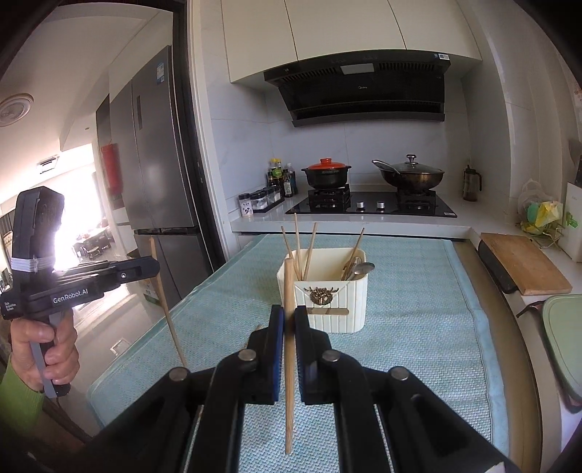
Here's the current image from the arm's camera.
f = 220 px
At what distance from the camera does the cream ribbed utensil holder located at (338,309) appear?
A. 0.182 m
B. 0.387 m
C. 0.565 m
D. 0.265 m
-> B
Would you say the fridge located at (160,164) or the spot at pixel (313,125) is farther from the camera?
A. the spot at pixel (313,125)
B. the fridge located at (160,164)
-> A
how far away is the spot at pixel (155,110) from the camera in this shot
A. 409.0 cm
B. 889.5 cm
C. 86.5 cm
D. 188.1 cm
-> C
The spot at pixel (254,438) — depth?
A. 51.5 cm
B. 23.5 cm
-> B
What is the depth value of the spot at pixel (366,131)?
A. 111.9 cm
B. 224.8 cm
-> A
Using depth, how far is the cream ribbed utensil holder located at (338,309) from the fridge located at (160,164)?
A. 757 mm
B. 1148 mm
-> B
